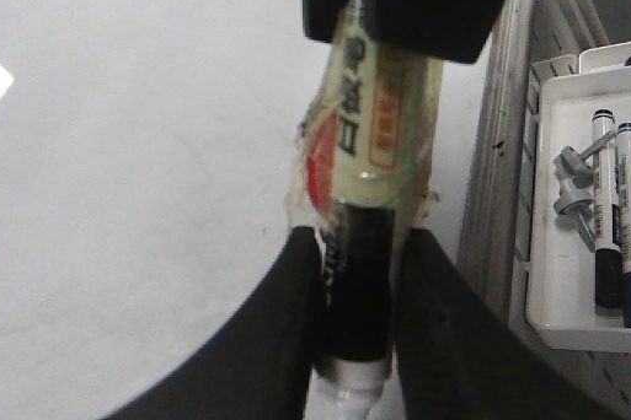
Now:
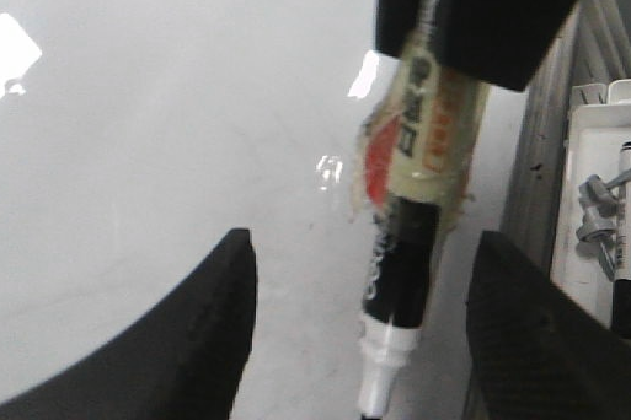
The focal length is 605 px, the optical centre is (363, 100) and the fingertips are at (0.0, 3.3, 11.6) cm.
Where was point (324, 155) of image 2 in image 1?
[276, 154]
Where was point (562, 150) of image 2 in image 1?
[523, 124]
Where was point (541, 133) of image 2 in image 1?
[502, 109]
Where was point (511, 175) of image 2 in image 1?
[472, 156]
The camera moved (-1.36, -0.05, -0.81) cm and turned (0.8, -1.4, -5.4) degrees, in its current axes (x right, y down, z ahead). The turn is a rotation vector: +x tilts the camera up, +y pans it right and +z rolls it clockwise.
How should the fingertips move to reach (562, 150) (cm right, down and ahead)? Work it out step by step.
In image 1: (523, 124)
Lens distortion: small
Corrected for the turn = (523, 124) rotated by (-0.8, 1.4, 5.4) degrees = (536, 148)
Disparity in x = 536 - 562 = -26 px
Pixels from centre = 536 - 363 = 173 px
Depth = (focal length * move right - pixels from centre * move ahead) / disparity = (605 * (-1.36) - 173 * (-0.81)) / (-26) = (-822.8 - (-140.13)) / (-26) = -682.67 / (-26) = 26.3 cm
Right of the camera = (x - centre x) * depth / focal length = (562 - 363) * 26.3 / 605 = 8.7 cm
Down from the camera = (y - centre y) * depth / focal length = (150 - 100) * 26.3 / 605 = 2.2 cm
Offset = (right, down, depth) - fingertips = (8.7, 2.2, 26.3) - (0.0, 3.3, 11.6) = (8.7, -1.1, 14.7) cm
Would the fingertips close on that exact spot? no
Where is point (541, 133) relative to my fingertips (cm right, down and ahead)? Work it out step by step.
In image 1: (502, 109)
Lens distortion: small
Corrected for the turn = (502, 109) rotated by (-0.8, 1.4, 5.4) degrees = (516, 131)
Disparity in x = 516 - 541 = -25 px
Pixels from centre = 516 - 363 = 153 px
Depth = (focal length * move right - pixels from centre * move ahead) / disparity = (605 * (-1.36) - 153 * (-0.81)) / (-25) = (-822.8 - (-123.93)) / (-25) = -698.87 / (-25) = 28.0 cm
Right of the camera = (x - centre x) * depth / focal length = (541 - 363) * 28.0 / 605 = 8.2 cm
Down from the camera = (y - centre y) * depth / focal length = (133 - 100) * 28.0 / 605 = 1.5 cm
Offset = (right, down, depth) - fingertips = (8.2, 1.5, 28.0) - (0.0, 3.3, 11.6) = (8.2, -1.8, 16.4) cm
Would the fingertips close on that exact spot? no
